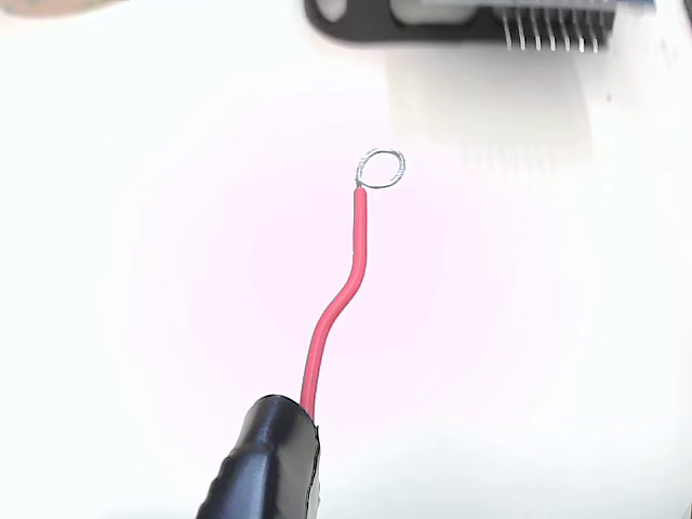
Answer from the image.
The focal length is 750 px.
What is the direct line distance between the dark bracket @ (x=357, y=22) and the point at (x=613, y=216), in inches? Roughly is fine. Digits only.
6
Does the point at (x=397, y=393) or the point at (x=318, y=47) sit farther from the camera?
point at (x=318, y=47)
Which one is closer up, the point at (x=454, y=470) or the dark bracket @ (x=357, y=22)?
point at (x=454, y=470)
Give the 3D distance separating the point at (x=318, y=47) and the point at (x=253, y=257). (Unit: inches) Roughly is fine. Digits only.
4
